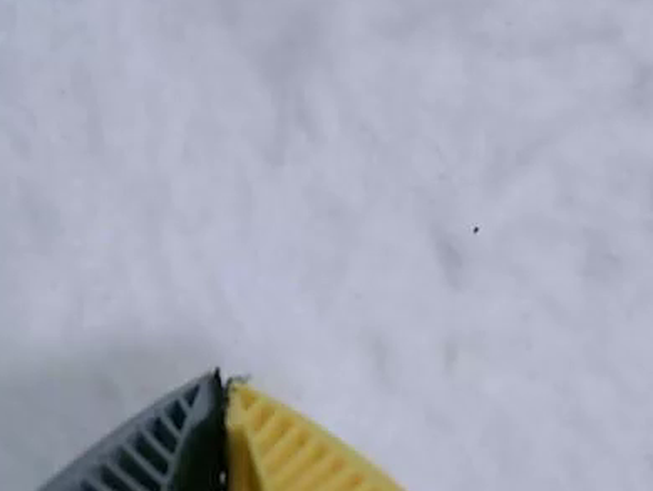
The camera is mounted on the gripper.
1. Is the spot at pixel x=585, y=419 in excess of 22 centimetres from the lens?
No
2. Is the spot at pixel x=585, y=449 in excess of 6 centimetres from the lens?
Yes
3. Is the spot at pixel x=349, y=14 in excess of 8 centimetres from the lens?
Yes
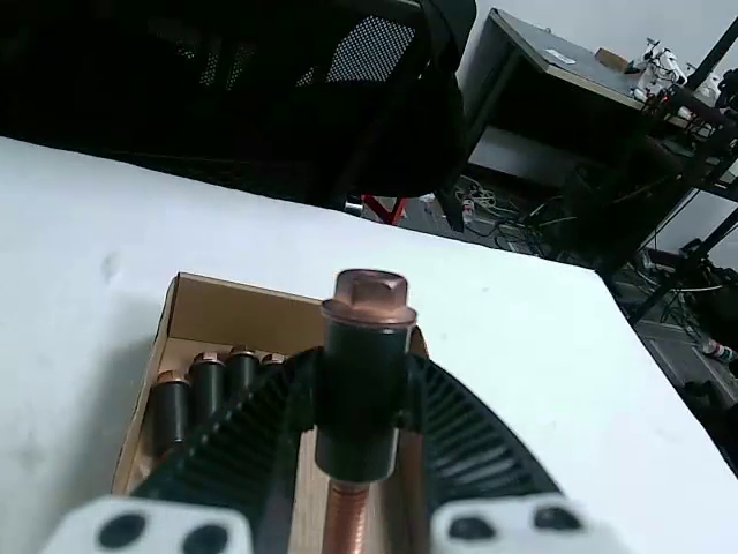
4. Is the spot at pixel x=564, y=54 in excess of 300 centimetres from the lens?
No
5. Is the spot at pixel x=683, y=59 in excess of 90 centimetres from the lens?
Yes
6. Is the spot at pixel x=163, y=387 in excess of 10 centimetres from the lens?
Yes
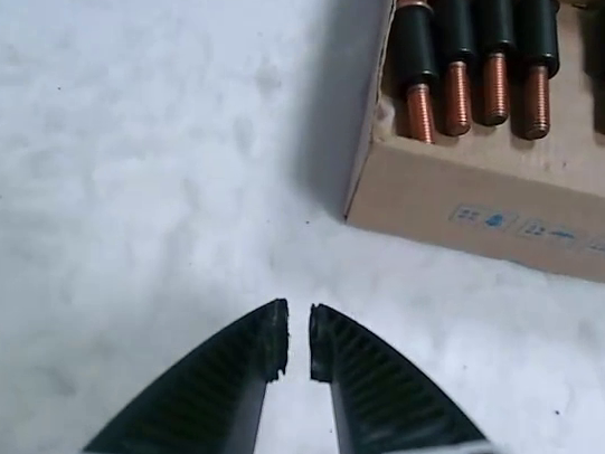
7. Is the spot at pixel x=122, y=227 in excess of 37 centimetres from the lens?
No
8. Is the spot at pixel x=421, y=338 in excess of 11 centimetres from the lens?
Yes
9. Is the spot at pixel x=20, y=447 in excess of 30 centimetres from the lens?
No
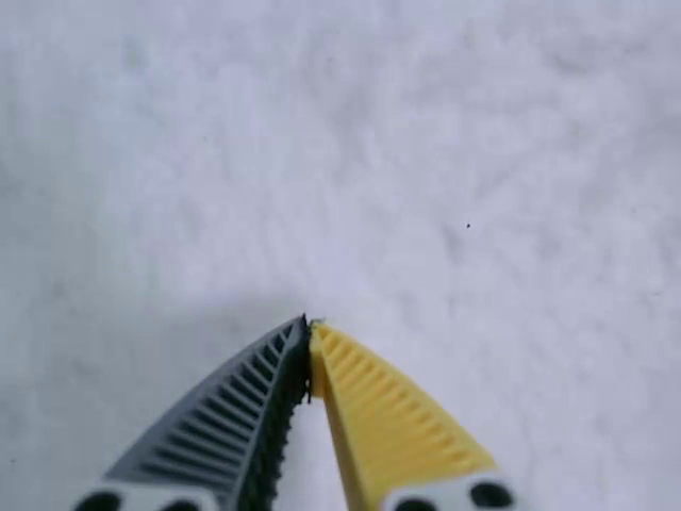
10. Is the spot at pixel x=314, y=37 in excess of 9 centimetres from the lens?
Yes
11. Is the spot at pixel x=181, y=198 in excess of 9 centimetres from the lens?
Yes
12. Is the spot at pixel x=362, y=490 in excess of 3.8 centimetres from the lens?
Yes
